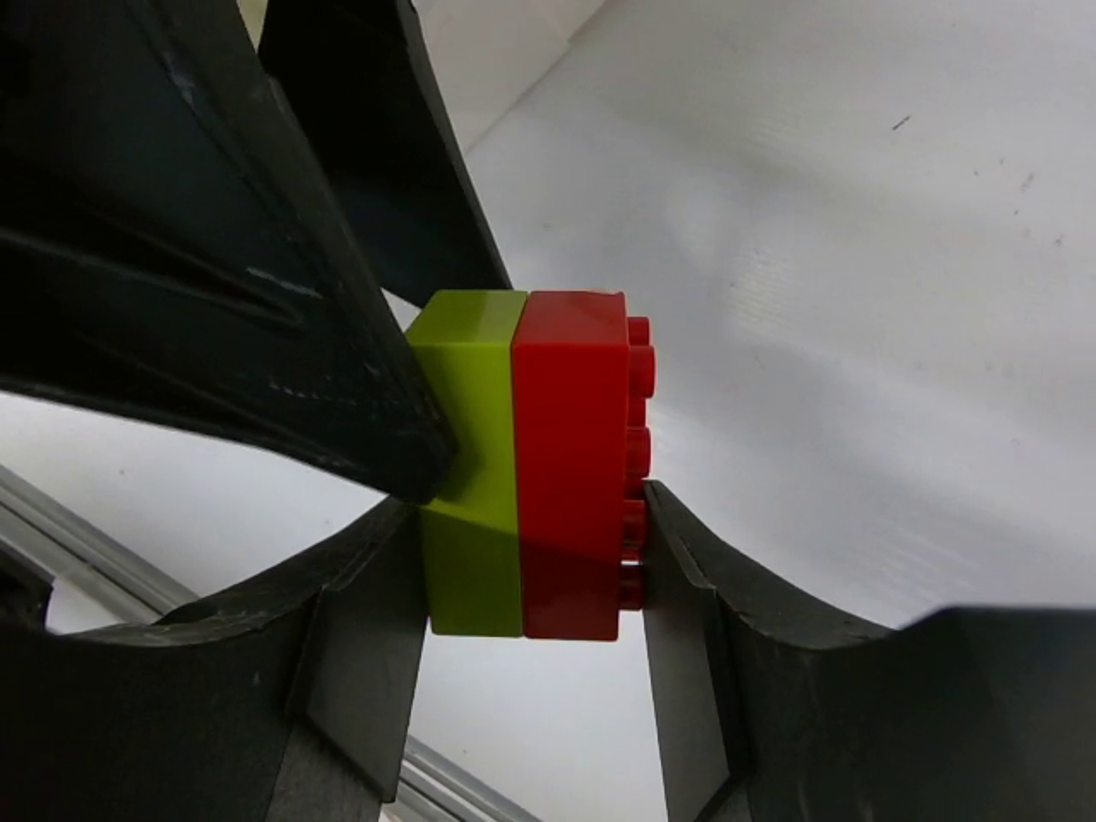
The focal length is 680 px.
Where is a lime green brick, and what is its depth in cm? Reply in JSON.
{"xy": [463, 333], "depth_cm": 11.3}
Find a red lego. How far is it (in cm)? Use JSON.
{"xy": [584, 355], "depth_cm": 10.8}
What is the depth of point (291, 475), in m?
0.359
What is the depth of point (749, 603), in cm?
8.0
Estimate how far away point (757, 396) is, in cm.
26.7
